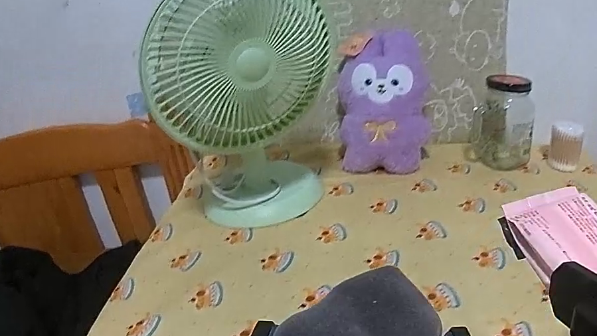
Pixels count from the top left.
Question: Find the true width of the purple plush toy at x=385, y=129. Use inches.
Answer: About 4.8 inches

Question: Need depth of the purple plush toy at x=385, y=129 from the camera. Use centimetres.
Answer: About 58.1 centimetres

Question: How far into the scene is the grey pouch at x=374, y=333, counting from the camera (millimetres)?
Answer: About 95 millimetres

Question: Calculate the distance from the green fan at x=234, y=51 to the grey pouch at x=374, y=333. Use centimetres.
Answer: About 34.9 centimetres

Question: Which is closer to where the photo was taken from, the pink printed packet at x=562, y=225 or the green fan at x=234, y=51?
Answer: The pink printed packet

